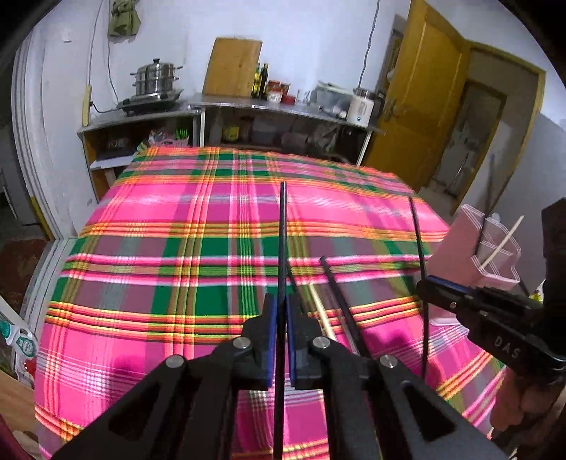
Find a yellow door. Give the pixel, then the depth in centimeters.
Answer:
[420,103], 110.4 centimeters

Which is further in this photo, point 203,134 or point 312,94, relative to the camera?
point 312,94

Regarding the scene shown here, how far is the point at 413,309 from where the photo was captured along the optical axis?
0.246m

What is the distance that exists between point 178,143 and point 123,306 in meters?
1.039

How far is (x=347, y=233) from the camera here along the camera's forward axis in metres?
0.328

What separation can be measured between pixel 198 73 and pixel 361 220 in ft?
4.731

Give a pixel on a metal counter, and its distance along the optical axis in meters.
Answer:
(268, 104), 1.059 meters

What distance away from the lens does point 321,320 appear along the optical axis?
0.717ft

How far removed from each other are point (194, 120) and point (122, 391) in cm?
112.7

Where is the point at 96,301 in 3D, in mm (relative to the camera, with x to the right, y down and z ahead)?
(-203, 65, 172)

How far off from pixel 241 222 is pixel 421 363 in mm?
302

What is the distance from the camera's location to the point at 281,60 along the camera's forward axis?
3.567ft

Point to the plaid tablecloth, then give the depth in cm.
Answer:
(176, 247), 25.1 cm

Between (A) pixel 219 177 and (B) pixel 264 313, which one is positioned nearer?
(B) pixel 264 313

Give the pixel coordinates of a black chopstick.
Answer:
(282, 241)

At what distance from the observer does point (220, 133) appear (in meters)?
1.260

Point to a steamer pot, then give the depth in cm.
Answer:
(153, 80), 76.7 cm

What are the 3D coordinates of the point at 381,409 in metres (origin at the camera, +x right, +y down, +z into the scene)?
(0.033, 0.053, 0.049)

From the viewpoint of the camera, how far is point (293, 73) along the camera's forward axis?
116.8cm

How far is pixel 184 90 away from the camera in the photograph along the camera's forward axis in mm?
1094

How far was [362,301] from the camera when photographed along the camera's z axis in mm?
245

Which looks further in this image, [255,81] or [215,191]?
[255,81]

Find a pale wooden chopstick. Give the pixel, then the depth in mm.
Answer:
(323, 312), 223 mm
